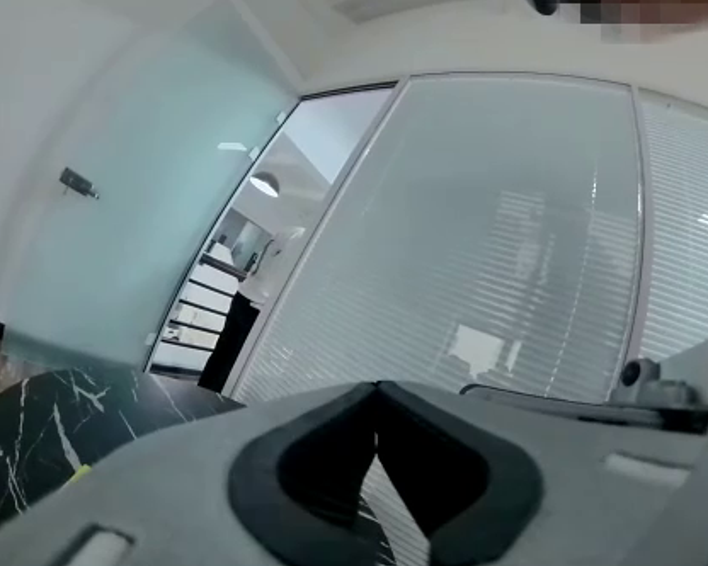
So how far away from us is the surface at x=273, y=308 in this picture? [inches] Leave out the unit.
39.1

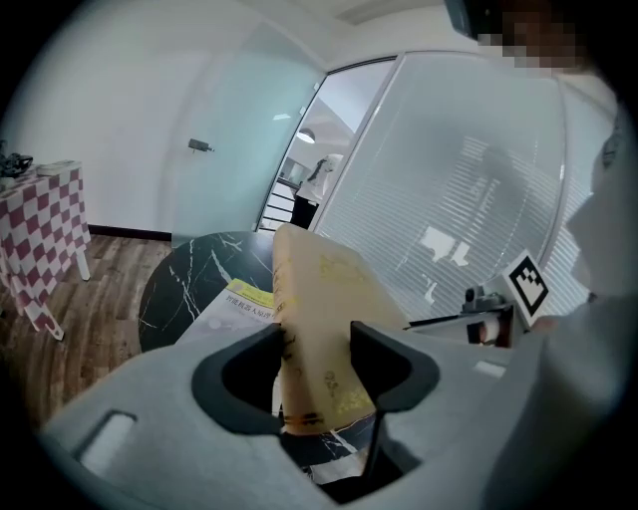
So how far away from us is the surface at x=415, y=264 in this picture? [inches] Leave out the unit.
23.7

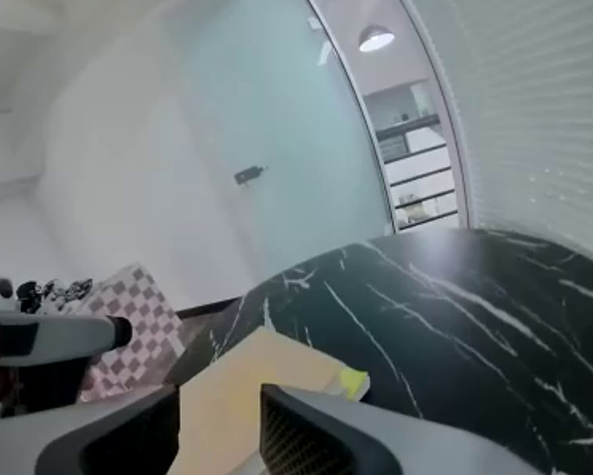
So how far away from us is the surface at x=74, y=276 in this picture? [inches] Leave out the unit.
73.5

